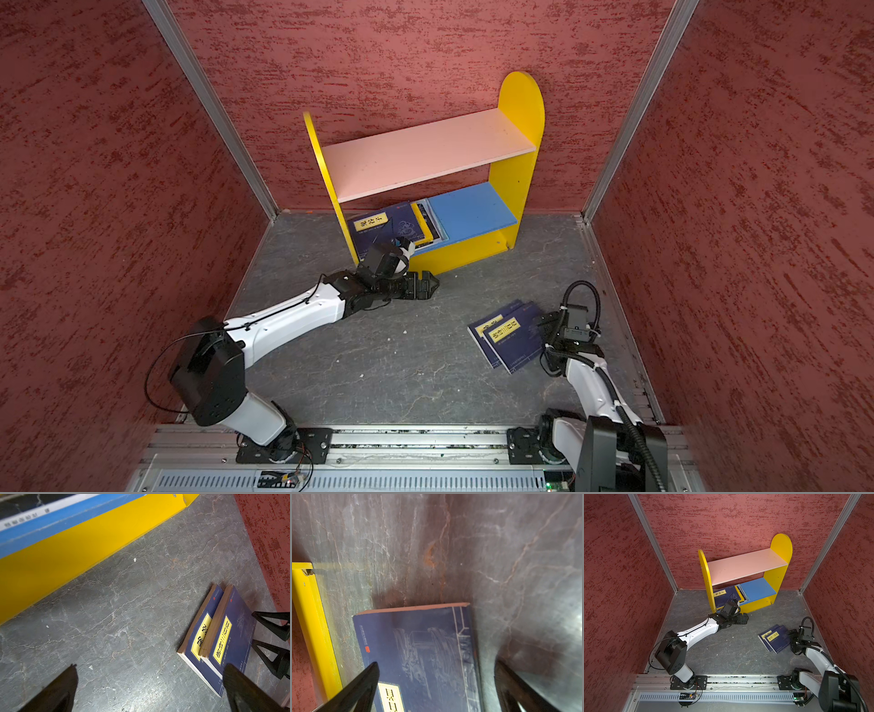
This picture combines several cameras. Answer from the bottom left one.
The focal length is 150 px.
Determine the displacement, expressed in the gripper frame, that brings the fingertips to the yellow base strip seen at (56, 560). No need to be exact. Don't use digits.
left thirteen centimetres; up three centimetres; forward fifteen centimetres
